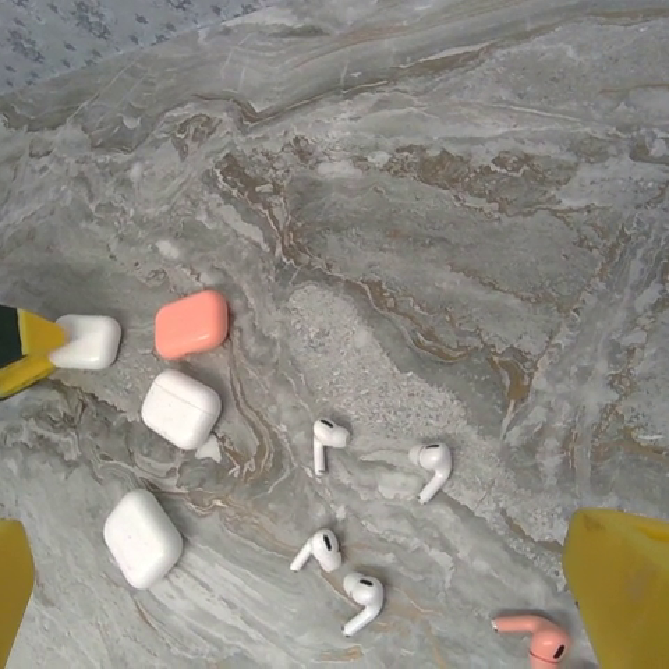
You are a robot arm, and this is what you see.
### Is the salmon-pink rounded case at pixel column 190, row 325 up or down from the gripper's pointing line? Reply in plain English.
The gripper should go down.

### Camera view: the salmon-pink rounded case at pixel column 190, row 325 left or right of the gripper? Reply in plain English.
Left, as far as I can tell.

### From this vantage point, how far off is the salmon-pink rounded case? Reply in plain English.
Roughly 15.3 in.

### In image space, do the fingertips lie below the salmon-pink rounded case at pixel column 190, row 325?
Yes.

